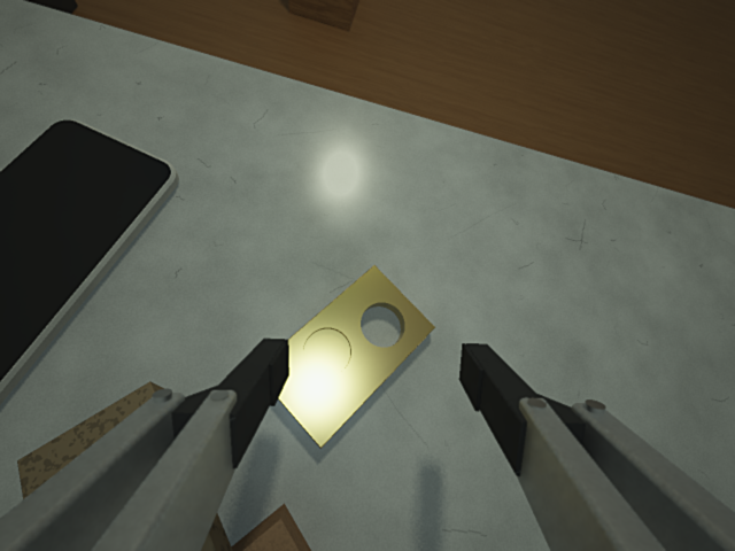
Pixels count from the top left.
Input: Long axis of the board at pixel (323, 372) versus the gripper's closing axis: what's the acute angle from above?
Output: ~46°
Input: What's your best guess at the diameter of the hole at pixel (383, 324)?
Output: ~25mm
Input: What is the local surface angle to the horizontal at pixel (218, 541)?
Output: ~89°
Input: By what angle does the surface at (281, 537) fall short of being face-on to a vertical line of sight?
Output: ~1°
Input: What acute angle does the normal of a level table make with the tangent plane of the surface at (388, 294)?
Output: ~90°
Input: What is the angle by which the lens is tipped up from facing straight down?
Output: ~22°
